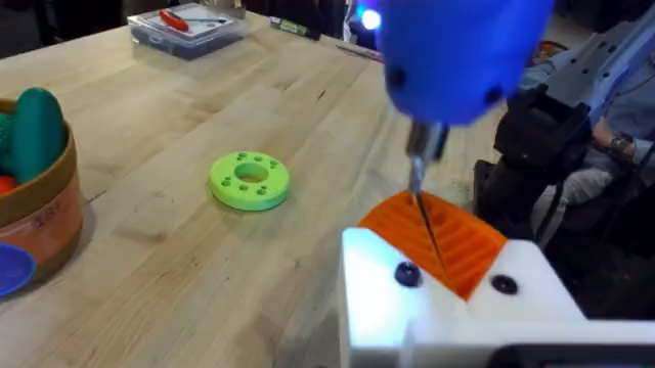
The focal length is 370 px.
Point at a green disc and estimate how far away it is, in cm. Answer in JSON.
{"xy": [249, 175], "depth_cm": 43.4}
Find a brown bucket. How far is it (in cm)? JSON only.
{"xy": [42, 204], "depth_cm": 25.2}
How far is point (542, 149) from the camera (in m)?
0.383
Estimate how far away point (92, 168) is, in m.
0.403
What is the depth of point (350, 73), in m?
0.786
